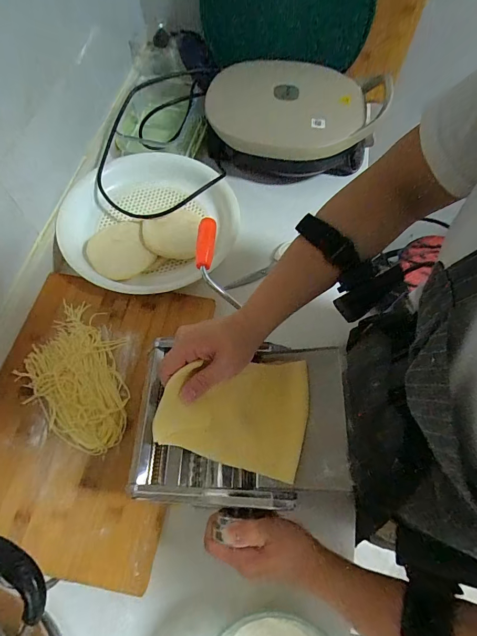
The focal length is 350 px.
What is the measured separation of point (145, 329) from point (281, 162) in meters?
0.385

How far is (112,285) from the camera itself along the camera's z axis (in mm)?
546

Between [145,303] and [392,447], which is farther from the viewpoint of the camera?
[145,303]

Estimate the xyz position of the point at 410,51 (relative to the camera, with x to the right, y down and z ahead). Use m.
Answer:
(0.318, -0.492, 0.648)

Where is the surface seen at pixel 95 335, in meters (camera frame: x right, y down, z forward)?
(-0.220, 0.026, 0.540)

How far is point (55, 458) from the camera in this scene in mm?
462

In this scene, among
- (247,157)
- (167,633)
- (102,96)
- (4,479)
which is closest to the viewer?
(167,633)

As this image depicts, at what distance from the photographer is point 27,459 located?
1.521 ft

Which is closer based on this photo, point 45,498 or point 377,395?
point 377,395

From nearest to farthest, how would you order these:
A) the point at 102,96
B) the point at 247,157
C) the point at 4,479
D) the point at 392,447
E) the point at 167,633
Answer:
the point at 392,447, the point at 167,633, the point at 4,479, the point at 247,157, the point at 102,96

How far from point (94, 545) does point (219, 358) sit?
0.949ft

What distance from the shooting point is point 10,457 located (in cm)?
46.5

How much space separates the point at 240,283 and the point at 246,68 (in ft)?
1.536

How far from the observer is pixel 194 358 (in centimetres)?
34.5

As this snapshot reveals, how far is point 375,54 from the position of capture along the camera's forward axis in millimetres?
749

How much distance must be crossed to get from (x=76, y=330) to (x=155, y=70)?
2.407ft

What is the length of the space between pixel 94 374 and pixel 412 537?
1.419 feet

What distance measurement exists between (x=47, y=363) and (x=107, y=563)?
274 millimetres

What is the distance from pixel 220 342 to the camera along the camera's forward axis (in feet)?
1.159

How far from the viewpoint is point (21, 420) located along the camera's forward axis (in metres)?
0.487

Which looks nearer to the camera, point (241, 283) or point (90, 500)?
point (90, 500)

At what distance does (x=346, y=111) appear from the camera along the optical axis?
645 mm

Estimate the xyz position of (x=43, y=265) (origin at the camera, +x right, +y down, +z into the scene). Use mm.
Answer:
(-321, -87, 578)
